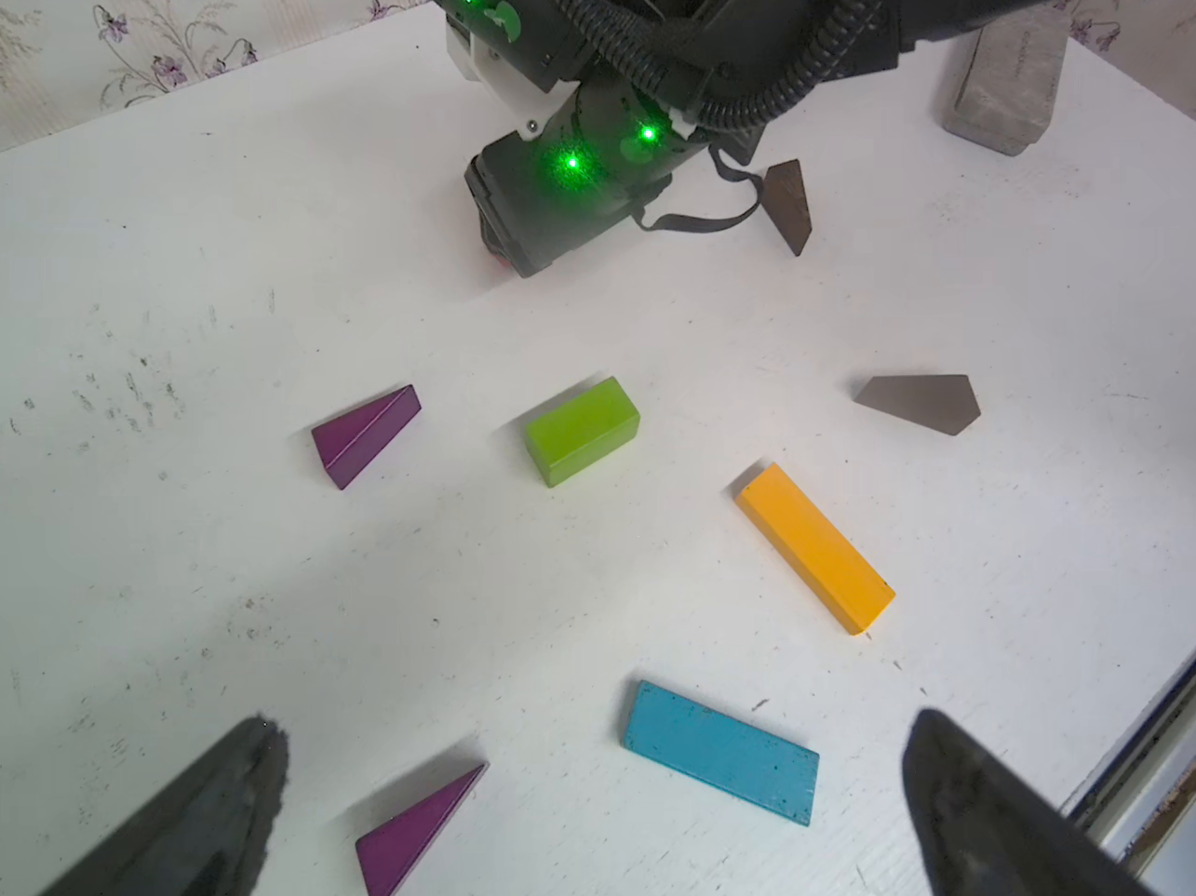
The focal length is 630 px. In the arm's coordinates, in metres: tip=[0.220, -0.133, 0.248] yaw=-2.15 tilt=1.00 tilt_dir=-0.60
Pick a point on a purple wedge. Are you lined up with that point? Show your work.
Purple wedge: at (416, 827)
Going straight down, the gripper lands at: (579, 773)
Error right in the picture ≈ -0.069 m
Error up in the picture ≈ -0.020 m
Picture right, in the arm's axes = (cos(yaw), sin(yaw)) = (cos(-2.15), sin(-2.15)) = (-0.547, -0.837)
Picture up, in the arm's axes = (-sin(yaw), cos(yaw)) = (0.837, -0.547)
Move = error right × picture right + error up × picture up = -0.069 × (-0.547, -0.837) + (-0.020) × (0.837, -0.547) = (0.021, 0.069) m
Target = tip + move = (0.220, -0.133) + (0.021, 0.069) = (0.241, -0.064) m
Length of the move = √(0.021² + 0.069²) = 0.072 m
Lined up (within 0.02 m)? 0.072 ≥ 0.02, so no
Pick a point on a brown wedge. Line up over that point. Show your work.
Brown wedge: at (788, 210)
Going straight down, the gripper lands at: (579, 773)
Error right in the picture ≈ 0.146 m
Error up in the picture ≈ 0.328 m
Picture right, in the arm's axes = (cos(yaw), sin(yaw)) = (cos(-2.15), sin(-2.15)) = (-0.547, -0.837)
Picture up, in the arm's axes = (-sin(yaw), cos(yaw)) = (0.837, -0.547)
Move = error right × picture right + error up × picture up = 0.146 × (-0.547, -0.837) + 0.328 × (0.837, -0.547) = (0.195, -0.302) m
Target = tip + move = (0.220, -0.133) + (0.195, -0.302) = (0.415, -0.435) m
Length of the move = √(0.195² + (-0.302)²) = 0.359 m
Lined up to begin with (within 0.02 m)? 0.359 ≥ 0.02, so no
